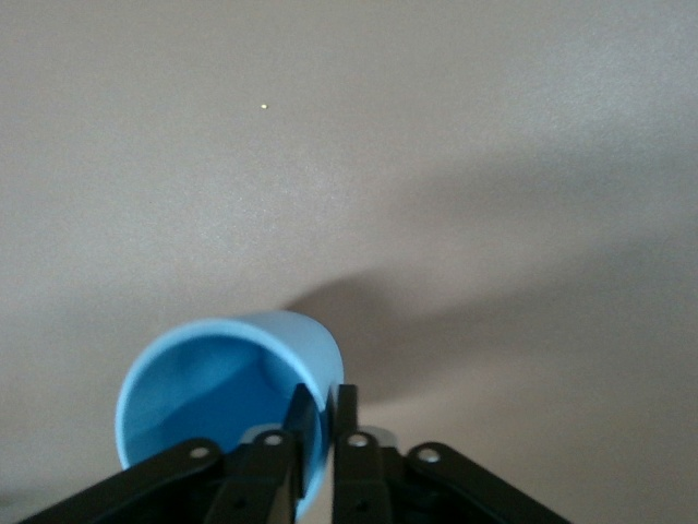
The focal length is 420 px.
1. How much distance lies between the spot at pixel column 23, row 468 and the light-blue cup at pixel column 213, row 383, point to point in metres? Don't guess: give 'n/a' if it isn't shown.
It comes to 0.195 metres.
